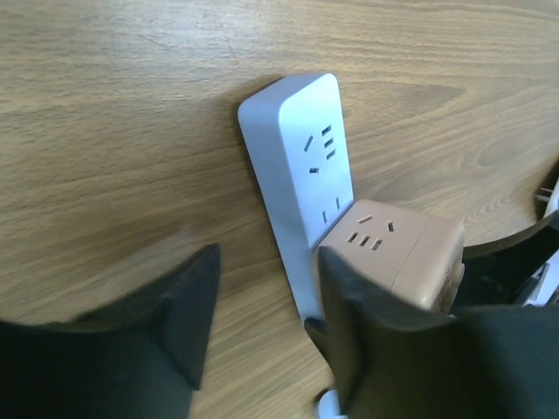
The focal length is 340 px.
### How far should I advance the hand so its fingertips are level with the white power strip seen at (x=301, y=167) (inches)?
about 1.1 inches

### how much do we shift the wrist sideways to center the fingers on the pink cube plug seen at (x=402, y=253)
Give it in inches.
right: 2.3 inches

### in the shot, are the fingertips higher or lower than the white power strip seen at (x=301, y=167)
lower

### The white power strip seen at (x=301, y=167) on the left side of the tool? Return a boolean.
false

